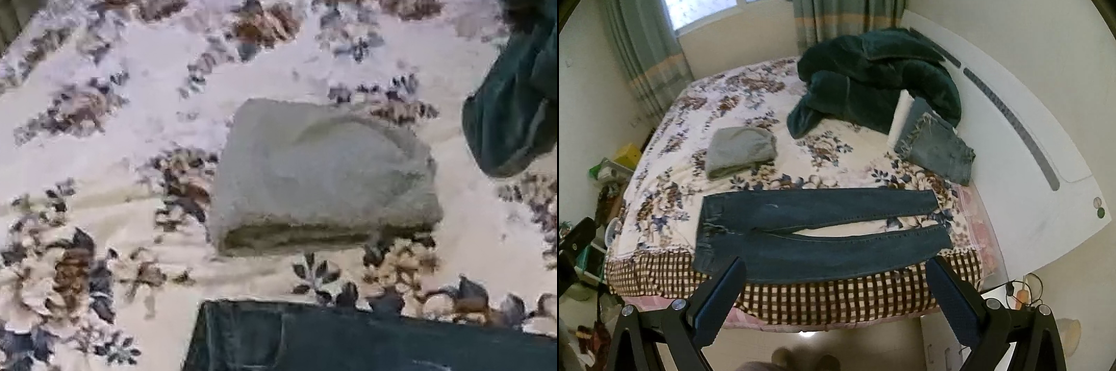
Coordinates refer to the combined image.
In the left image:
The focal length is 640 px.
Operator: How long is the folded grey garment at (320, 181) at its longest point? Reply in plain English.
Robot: close to 30 cm
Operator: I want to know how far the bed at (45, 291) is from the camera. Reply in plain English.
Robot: Roughly 84 cm from the viewpoint.
